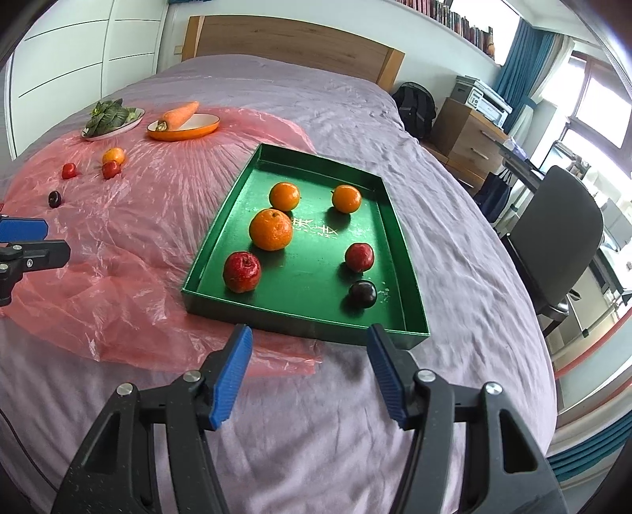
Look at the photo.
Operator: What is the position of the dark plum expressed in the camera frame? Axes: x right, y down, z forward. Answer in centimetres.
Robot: (5.2, 2.8, 23.0)
